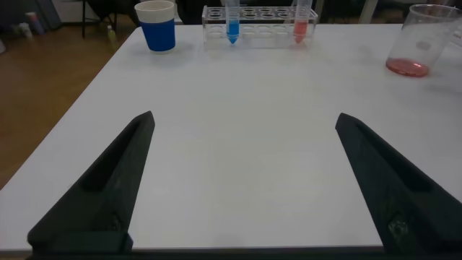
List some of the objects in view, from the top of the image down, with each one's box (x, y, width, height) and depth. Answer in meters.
- blue and white cup: [134, 0, 41, 52]; 0.445 m
- test tube: [225, 0, 15, 44]; 0.470 m
- test tube: [294, 0, 19, 43]; 0.500 m
- clear plastic beaker: [386, 4, 76, 73]; 0.371 m
- clear test tube rack: [202, 6, 116, 44]; 0.609 m
- bottle: [25, 12, 20, 23]; 2.408 m
- bottle: [19, 22, 14, 18]; 2.430 m
- bottle: [108, 25, 10, 26]; 2.126 m
- bottle: [11, 25, 11, 11]; 2.463 m

